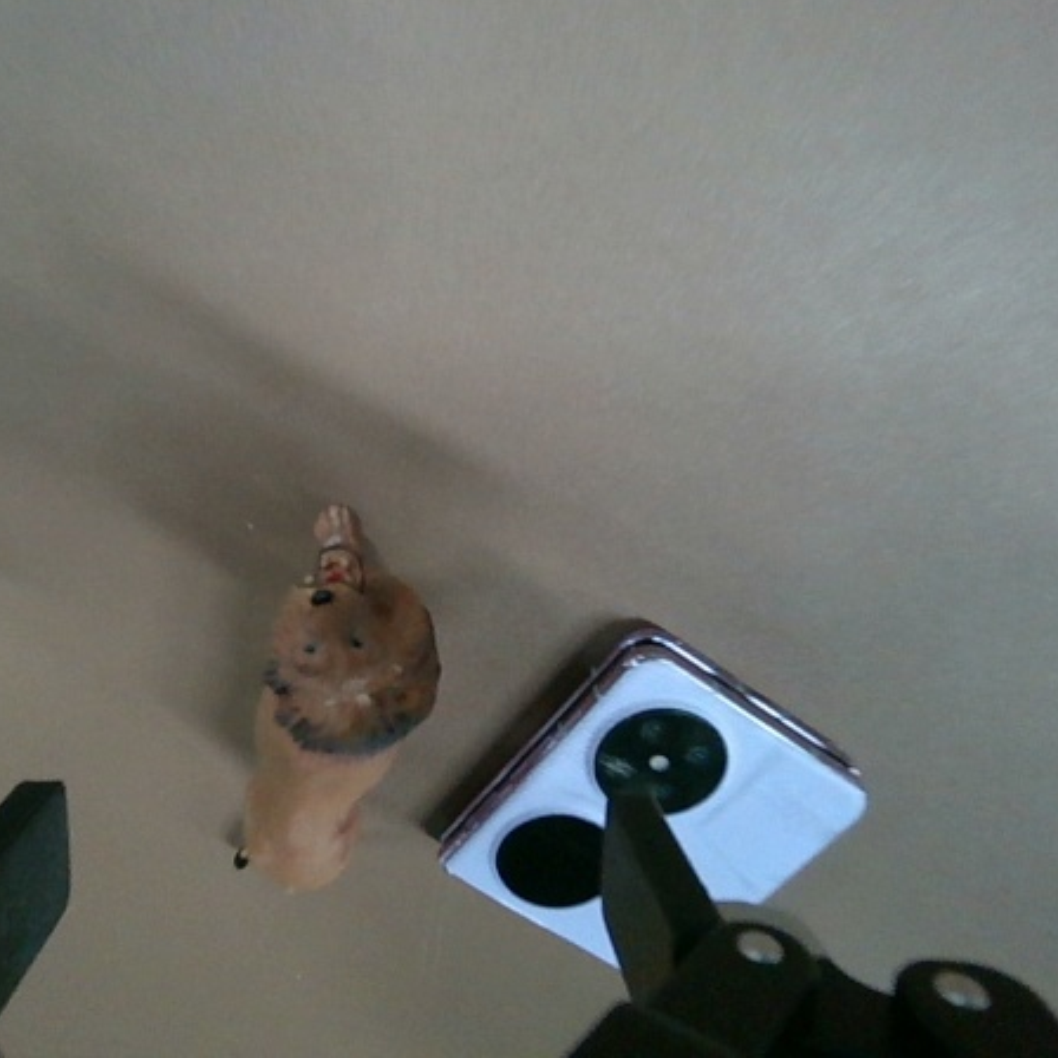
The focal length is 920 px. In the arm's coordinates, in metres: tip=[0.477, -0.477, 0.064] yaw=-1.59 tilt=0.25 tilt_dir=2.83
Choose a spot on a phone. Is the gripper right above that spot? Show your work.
Phone: at (747, 804)
Where the gripper would land: (349, 781)
Offset right in the picture ≈ 0.093 m
Offset up in the picture ≈ -0.033 m
Picture right, in the arm's axes = (cos(yaw), sin(yaw)) = (cos(-1.59), sin(-1.59)) = (-0.019, -1.000)
Picture up, in the arm's axes = (-sin(yaw), cos(yaw)) = (1.000, -0.019)
Move = offset right · picture right + offset up · picture up = 0.093 · (-0.019, -1.000) + (-0.033) · (1.000, -0.019) = (-0.035, -0.092) m
Goal = tip + move = (0.477, -0.477) + (-0.035, -0.092) = (0.442, -0.569) m
Distance to move = √((-0.035)² + (-0.092)²) = 0.098 m
Lined up (within 0.02 m)? 0.098 ≥ 0.02, so no
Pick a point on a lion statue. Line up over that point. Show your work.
Lion statue: at (329, 728)
Where the gripper would land: (349, 781)
Offset right in the picture ≈ 0.001 m
Offset up in the picture ≈ 0.025 m
Picture right, in the arm's axes = (cos(yaw), sin(yaw)) = (cos(-1.59), sin(-1.59)) = (-0.019, -1.000)
Picture up, in the arm's axes = (-sin(yaw), cos(yaw)) = (1.000, -0.019)
Move = offset right · picture right + offset up · picture up = 0.001 · (-0.019, -1.000) + 0.025 · (1.000, -0.019) = (0.025, -0.001) m
Goal = tip + move = (0.477, -0.477) + (0.025, -0.001) = (0.502, -0.478) m
Distance to move = √(0.025² + (-0.001)²) = 0.025 m
Lined up to begin with (within 0.02 m)? 0.025 ≥ 0.02, so no
